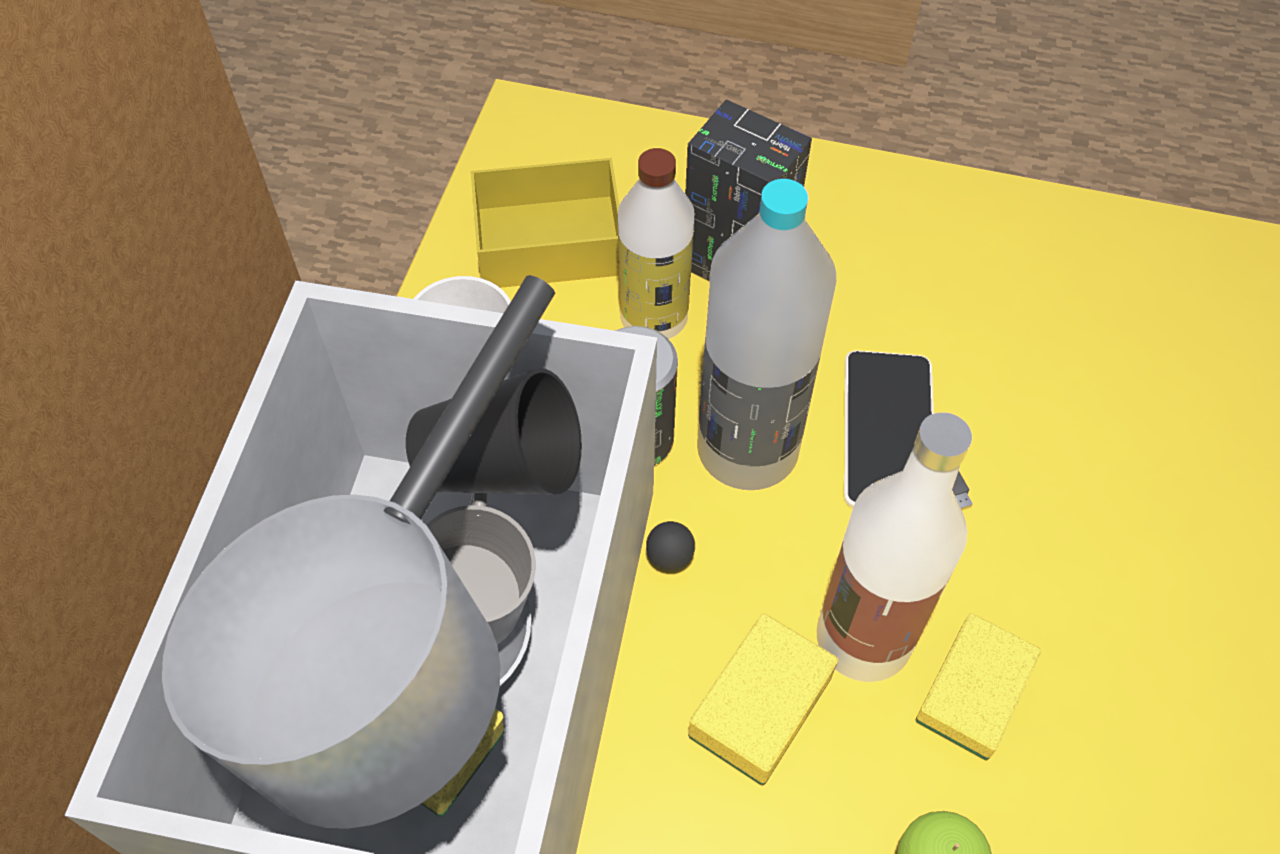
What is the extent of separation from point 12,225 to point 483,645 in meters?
0.684

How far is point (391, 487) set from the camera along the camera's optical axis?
1040mm

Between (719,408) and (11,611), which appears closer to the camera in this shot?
(719,408)

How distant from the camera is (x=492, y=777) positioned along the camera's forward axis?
0.912 metres

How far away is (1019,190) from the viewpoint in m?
1.221

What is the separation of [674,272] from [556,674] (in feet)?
1.134

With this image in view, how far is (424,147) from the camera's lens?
2523mm

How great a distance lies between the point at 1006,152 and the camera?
251.9 cm

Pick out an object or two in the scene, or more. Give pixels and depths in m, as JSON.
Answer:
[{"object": "pot", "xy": [348, 635], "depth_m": 0.793}, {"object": "sponge", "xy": [978, 686], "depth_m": 0.923}]

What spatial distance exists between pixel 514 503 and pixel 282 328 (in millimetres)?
261

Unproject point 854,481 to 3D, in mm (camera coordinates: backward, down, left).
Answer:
(-1038, 45, -179)

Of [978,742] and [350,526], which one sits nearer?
[350,526]

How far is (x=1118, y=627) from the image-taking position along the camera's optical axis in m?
0.978

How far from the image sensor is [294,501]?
913mm

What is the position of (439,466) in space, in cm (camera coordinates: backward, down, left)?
(-73.9, 2.3, 11.9)

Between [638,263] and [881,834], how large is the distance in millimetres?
484

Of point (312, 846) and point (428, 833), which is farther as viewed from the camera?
point (428, 833)

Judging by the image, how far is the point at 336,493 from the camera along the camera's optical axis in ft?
3.287
